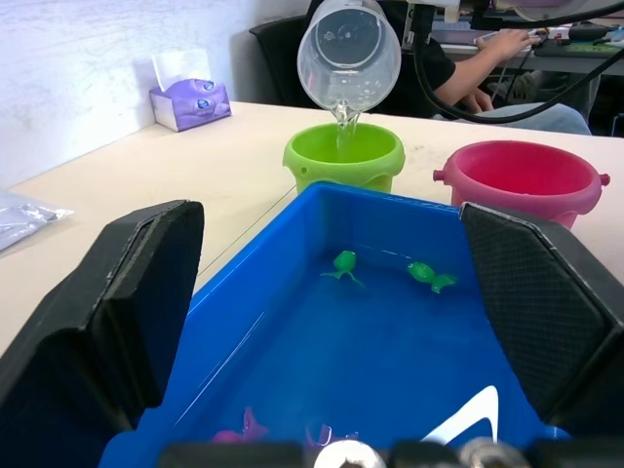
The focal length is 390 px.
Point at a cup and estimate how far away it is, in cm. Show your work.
Position in the image: (349, 53)
Endpoints: (297, 56), (400, 56)
Size in pixels = 400 - 297 = 103 px
Actual size: about 9.8 cm
Distance from the camera = focal length * actual size / size in pixels = 390 * 9.8 / 103 = 37.1 cm
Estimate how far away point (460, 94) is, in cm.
93.6
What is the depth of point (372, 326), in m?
0.289
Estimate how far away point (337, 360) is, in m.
0.266
